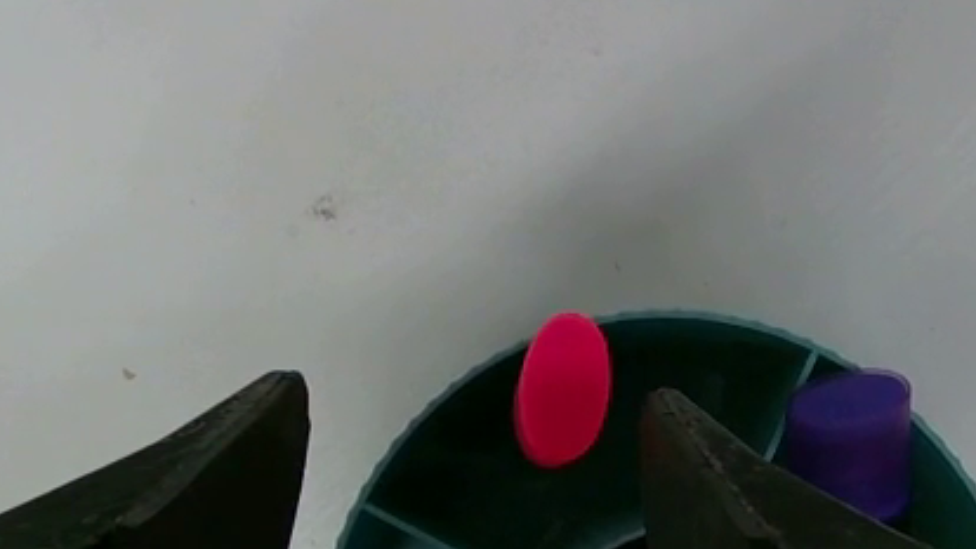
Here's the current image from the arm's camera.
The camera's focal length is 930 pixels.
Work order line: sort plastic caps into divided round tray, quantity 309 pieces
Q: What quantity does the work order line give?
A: 309 pieces
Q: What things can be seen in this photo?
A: A divided dark teal round tray, a pink object, a purple object, dark gripper fingers and a pale surface
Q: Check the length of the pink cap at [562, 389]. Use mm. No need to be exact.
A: 29 mm
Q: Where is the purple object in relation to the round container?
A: In one of its compartments, on the right
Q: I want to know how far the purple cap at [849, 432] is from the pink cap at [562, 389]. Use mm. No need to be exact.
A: 60 mm
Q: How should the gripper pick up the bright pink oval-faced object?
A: Close the jaws gently on its opposite sides and lift it straight up, clear of the rim.
